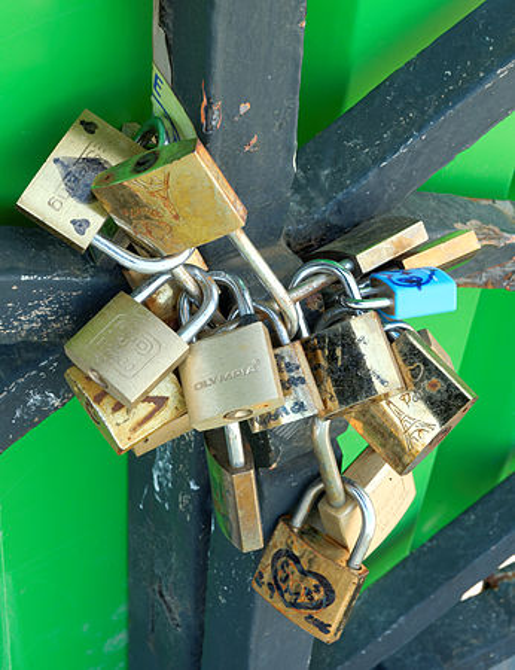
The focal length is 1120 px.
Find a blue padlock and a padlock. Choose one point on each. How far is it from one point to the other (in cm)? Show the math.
Blue padlock: pixel (410, 294), depth: about 45.2 cm
Padlock: pixel (75, 194), depth: about 41.9 cm
Gap across the image: about 13.4 cm
Depth gap = 45.2 - 41.9 = 3.3 cm
Straight-line distance = sqrt(gap across the image^2 + depth gap^2) = sqrt(13.4^2 + 3.3^2) = 13.8 cm
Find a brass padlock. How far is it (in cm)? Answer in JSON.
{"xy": [314, 569], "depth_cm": 51.7}
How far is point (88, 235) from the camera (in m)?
0.419
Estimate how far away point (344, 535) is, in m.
0.517
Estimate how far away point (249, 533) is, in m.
0.494
